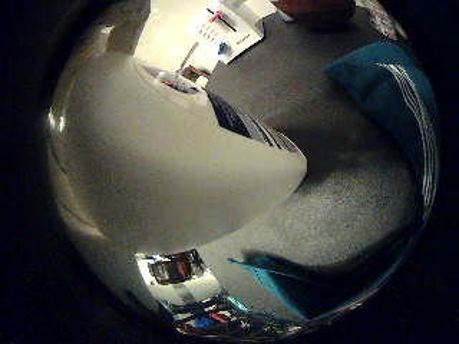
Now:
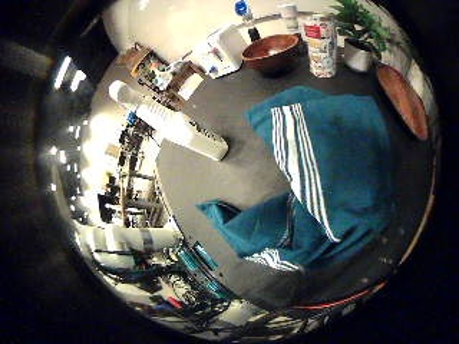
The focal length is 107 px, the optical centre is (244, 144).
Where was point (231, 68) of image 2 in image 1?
[253, 37]
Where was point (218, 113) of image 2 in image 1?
[261, 106]
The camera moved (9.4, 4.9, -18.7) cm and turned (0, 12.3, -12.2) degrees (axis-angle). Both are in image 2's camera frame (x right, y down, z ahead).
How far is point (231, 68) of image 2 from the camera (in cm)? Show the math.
Same point in image 1: (253, 37)
Lens distortion: too large to triangulate
Depth ~ 40.6 cm
